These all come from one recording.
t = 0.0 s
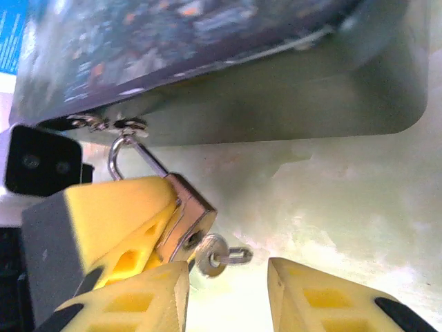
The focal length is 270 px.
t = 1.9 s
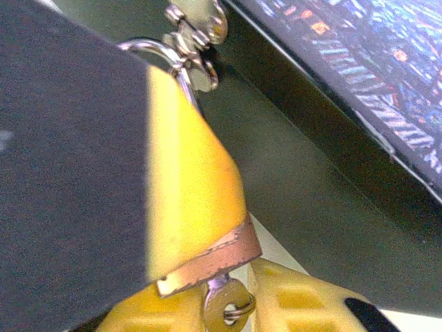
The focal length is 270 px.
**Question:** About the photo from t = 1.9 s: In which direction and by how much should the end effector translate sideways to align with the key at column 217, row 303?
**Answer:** 3 mm left

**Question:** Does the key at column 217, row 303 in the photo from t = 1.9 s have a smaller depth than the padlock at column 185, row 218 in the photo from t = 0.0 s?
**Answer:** Yep

